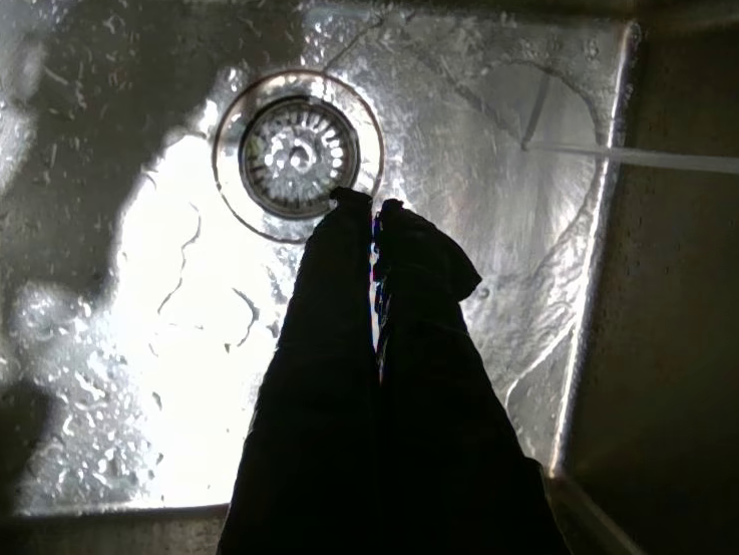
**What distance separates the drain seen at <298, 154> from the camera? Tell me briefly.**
432 millimetres or so.

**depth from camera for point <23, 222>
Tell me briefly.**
That's 391 millimetres.

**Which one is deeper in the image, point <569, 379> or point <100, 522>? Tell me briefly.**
Point <569, 379>.

